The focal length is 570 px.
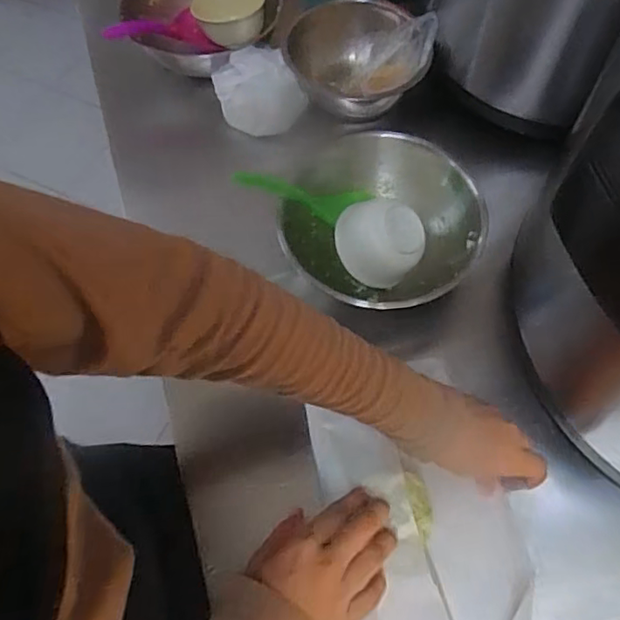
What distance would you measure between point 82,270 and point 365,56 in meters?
0.45

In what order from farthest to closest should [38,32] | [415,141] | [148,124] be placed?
[38,32], [148,124], [415,141]

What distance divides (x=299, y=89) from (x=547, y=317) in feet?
1.23

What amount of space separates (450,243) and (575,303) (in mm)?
137

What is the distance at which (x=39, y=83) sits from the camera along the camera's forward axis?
1990 mm

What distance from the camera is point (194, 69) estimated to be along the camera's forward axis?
0.66m

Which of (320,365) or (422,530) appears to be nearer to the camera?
(320,365)

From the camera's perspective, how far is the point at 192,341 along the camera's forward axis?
366 mm

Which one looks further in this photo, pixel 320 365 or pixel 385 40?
pixel 385 40

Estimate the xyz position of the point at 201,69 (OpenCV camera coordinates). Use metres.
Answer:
(-0.129, -0.288, 0.661)

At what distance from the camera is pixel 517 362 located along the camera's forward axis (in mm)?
581

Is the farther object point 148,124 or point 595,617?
point 148,124

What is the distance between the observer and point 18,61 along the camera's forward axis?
2014 millimetres

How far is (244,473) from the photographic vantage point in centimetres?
69.5

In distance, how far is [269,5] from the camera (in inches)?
26.41

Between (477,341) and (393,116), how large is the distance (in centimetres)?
29.5

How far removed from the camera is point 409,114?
0.67 metres

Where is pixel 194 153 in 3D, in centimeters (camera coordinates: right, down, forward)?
(-16.6, -23.0, 82.1)

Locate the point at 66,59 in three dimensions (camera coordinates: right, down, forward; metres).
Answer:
(-0.849, -0.886, 1.992)

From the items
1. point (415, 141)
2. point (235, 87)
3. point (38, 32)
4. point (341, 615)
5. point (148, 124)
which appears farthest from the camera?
point (38, 32)

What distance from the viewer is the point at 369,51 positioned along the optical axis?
59.9cm

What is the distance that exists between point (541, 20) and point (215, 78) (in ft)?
1.25

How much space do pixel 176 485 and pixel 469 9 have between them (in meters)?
0.60
